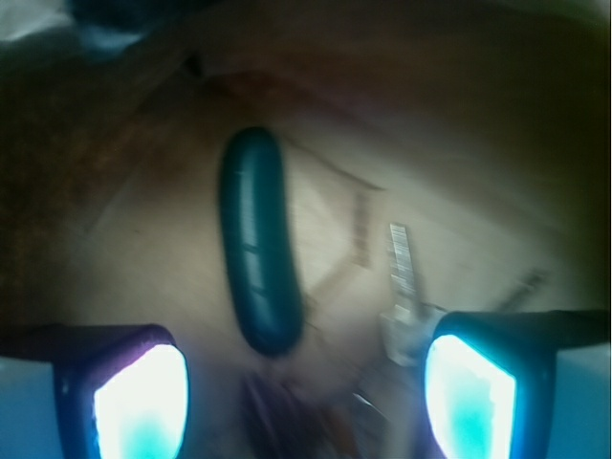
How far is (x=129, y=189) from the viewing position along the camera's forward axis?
117 millimetres

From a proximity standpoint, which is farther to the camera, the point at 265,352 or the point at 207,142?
the point at 207,142

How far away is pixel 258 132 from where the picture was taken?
4.30 inches

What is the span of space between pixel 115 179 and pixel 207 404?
0.09 metres

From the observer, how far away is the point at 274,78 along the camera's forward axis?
11.7 cm

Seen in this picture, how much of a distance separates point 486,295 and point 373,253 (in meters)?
0.05

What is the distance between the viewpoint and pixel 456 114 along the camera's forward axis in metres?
0.10

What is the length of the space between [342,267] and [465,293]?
0.05 metres

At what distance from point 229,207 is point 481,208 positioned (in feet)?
0.31

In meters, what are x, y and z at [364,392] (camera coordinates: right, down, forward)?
(0.026, 0.055, 0.109)

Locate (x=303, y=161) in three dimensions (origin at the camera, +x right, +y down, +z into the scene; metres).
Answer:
(0.005, -0.028, 0.121)

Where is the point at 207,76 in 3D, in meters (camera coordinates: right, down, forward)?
(-0.032, -0.061, 0.120)

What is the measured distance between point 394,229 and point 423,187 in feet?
0.07

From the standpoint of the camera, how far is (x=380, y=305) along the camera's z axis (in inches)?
4.49

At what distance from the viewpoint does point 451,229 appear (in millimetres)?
119

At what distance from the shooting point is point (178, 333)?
0.358ft

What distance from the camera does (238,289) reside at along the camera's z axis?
9.6cm

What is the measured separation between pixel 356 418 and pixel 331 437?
11 mm

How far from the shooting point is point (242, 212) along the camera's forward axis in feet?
0.32
